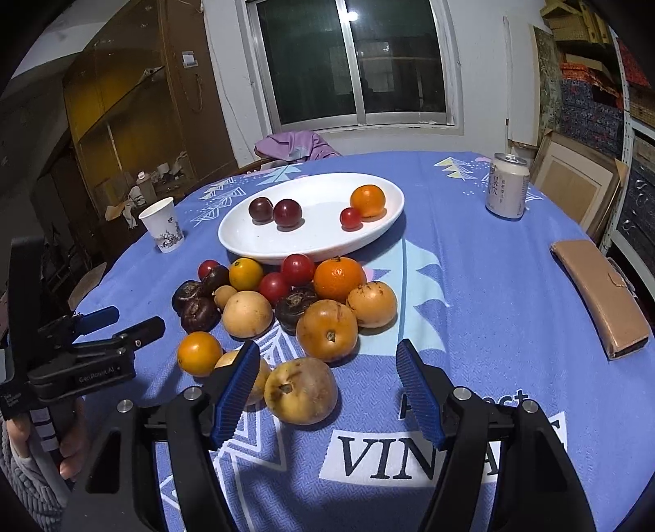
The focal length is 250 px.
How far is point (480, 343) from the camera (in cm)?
16.6
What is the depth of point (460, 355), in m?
0.163
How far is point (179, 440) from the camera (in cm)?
5.0
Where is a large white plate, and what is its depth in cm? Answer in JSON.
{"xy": [324, 194], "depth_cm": 41.1}
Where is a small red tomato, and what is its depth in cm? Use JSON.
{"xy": [274, 287], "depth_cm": 22.7}
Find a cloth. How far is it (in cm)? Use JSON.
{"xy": [490, 309], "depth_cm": 18.8}
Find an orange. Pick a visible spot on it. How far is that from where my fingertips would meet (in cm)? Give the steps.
Where the fingertips would meet: pixel (331, 348), depth ≈ 12.9 cm
Orange: pixel (337, 276), depth ≈ 20.6 cm
Forward = object depth - fingertip depth = 20.6 - 12.9 = 7.7 cm
Right of the fingertips ≈ 0.6 cm
Down from the fingertips ≈ -3.9 cm
Distance = √(forward² + right² + down²) = √(7.7² + 0.6² + (-3.9)²) = 8.7 cm
